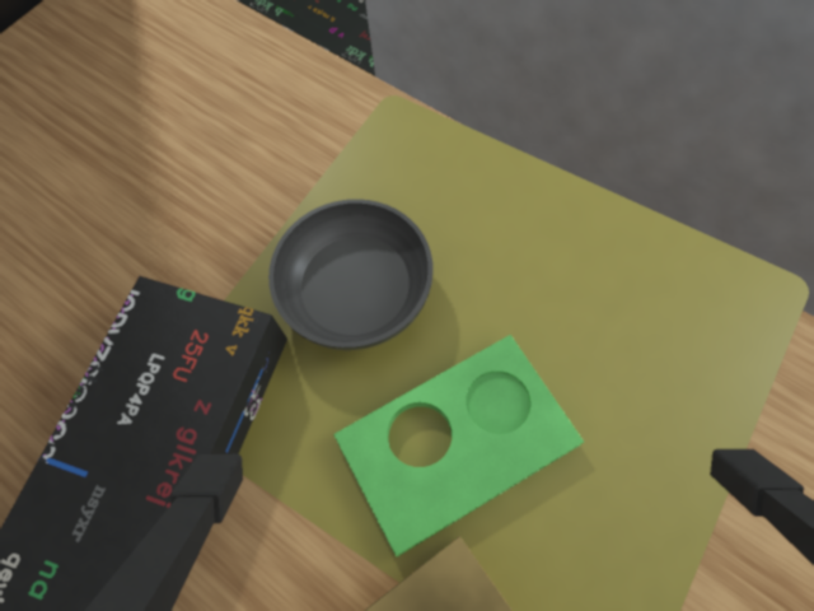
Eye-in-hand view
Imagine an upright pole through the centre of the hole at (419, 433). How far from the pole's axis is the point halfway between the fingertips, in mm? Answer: 52 millimeters
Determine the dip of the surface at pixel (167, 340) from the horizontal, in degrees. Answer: 0 degrees
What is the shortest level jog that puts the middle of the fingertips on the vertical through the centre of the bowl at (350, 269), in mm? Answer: 158 millimeters
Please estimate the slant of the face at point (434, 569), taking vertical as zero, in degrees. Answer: 90 degrees
